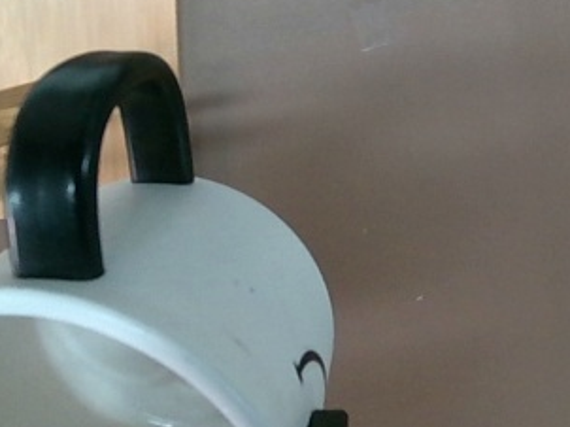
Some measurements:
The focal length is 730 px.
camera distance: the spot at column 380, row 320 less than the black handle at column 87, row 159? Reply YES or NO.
NO

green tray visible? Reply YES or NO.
NO

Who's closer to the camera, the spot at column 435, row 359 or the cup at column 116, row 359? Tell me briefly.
The cup at column 116, row 359.

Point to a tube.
I don't see any tube in this image.

